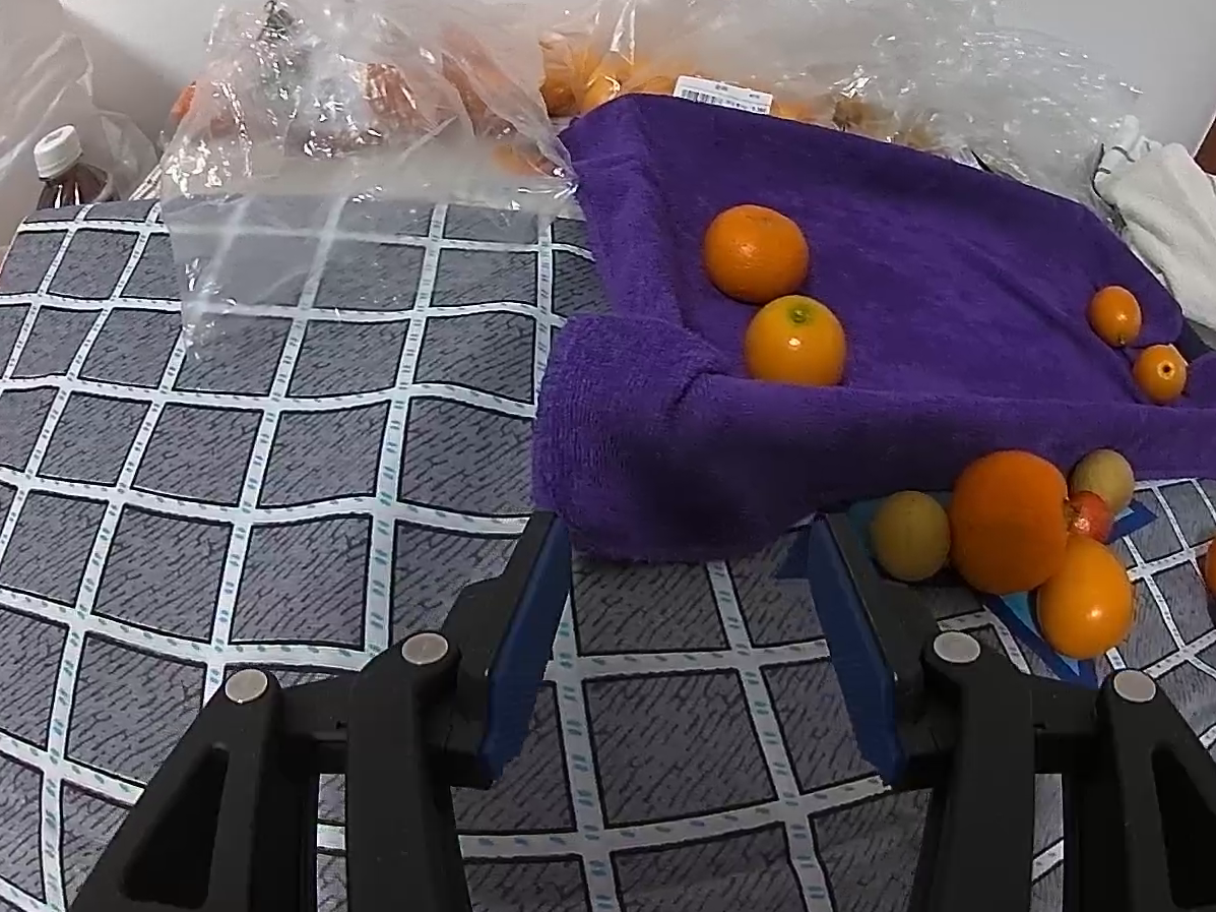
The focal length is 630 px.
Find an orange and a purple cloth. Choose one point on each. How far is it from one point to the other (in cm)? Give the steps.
Orange: pixel (753, 248), depth ~ 22.3 cm
Purple cloth: pixel (962, 281), depth ~ 30.1 cm
Difference in the image plane ~ 11.7 cm
Depth difference = 30.1 - 22.3 = 7.8 cm
Total distance = sqrt(difference in the image plane**2 + depth difference**2) = sqrt(11.7**2 + 7.8**2) = 14.1 cm
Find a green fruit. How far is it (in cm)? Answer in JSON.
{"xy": [911, 524], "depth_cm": 16.0}
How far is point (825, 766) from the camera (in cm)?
11.9
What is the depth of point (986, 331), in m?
0.269
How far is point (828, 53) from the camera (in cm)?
38.3
